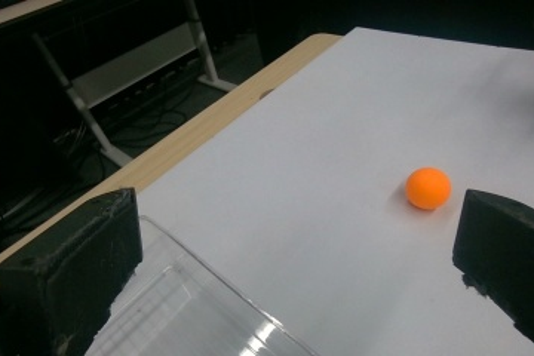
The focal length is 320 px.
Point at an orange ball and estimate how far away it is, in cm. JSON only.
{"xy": [429, 186], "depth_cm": 29.7}
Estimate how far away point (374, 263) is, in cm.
29.2
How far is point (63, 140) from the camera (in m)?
1.852
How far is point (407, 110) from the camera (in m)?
0.438
